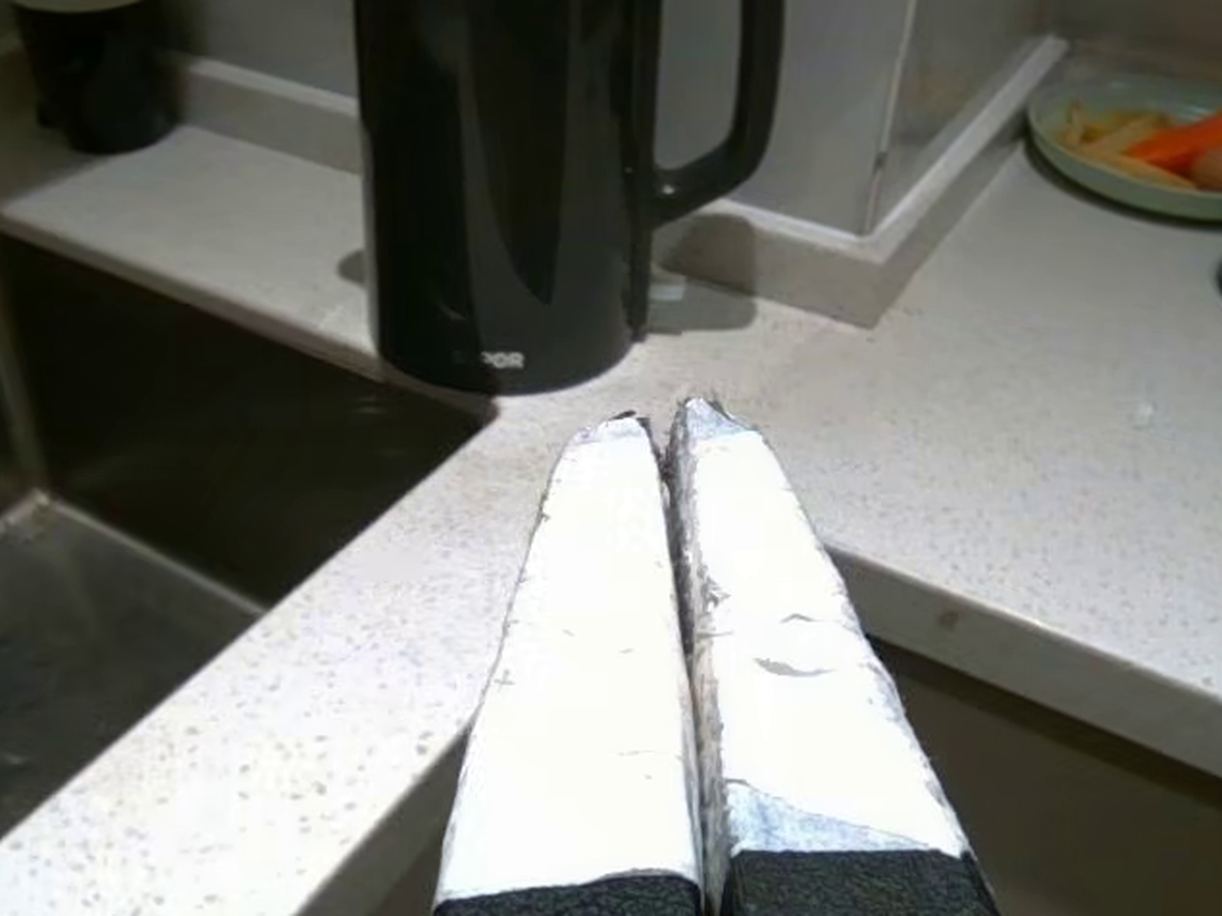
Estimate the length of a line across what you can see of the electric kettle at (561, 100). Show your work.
Actual span ≈ 18.6 cm
Edge pixels: (360, 128), (779, 70)
Span in pixels = √((779 - 360)² + (128 - 70)²) = 423 px
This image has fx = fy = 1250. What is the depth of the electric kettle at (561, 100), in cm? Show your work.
Depth = focal length × actual span / span in pixels = 1250 × 18.6 / 423 = 55.0 cm
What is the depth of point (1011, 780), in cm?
54.1
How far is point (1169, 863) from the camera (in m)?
0.522
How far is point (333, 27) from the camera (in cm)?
72.8
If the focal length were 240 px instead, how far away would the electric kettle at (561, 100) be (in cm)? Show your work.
Depth = focal length × actual span / span in pixels = 240 × 18.6 / 423 = 10.6 cm
